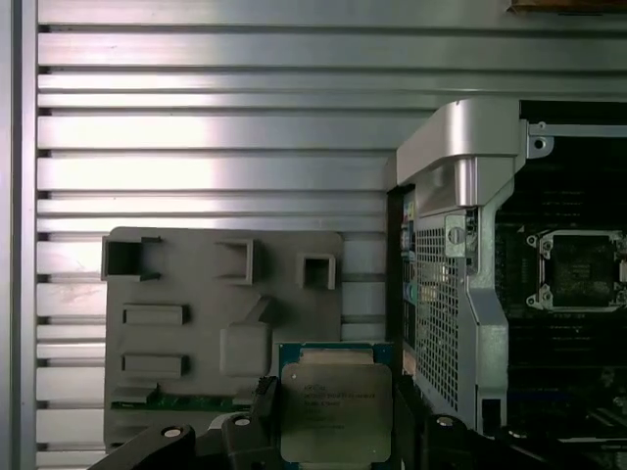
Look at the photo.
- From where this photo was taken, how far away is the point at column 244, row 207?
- Around 37.0 cm
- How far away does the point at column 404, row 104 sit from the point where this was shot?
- Around 37.3 cm
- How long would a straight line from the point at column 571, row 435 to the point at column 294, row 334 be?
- Around 23.2 cm
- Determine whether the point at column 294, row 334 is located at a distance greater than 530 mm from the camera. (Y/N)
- N
